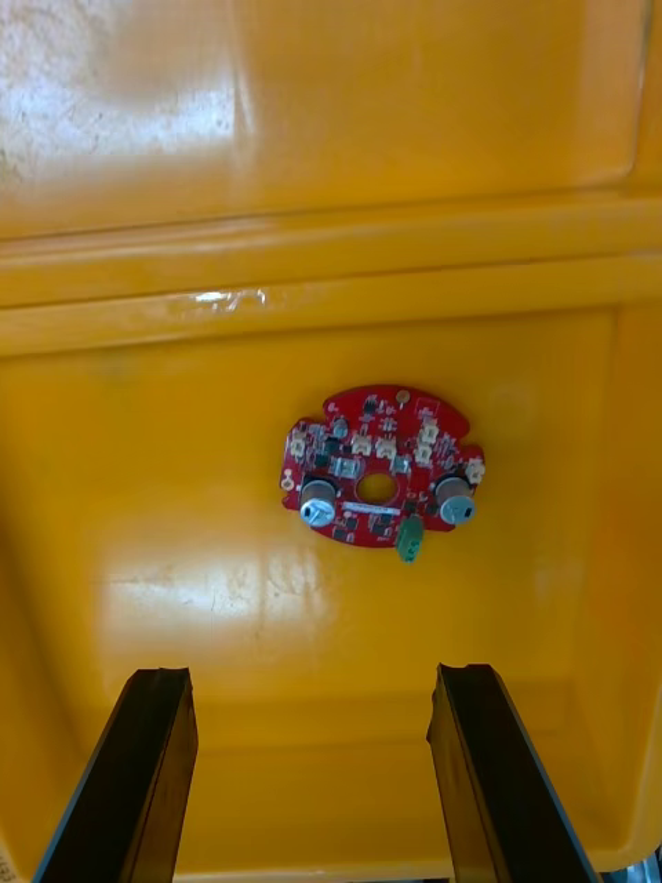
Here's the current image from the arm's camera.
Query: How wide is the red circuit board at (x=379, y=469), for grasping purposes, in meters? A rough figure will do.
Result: approximately 0.09 m
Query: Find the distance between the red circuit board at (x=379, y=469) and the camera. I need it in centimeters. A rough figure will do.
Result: approximately 25 cm
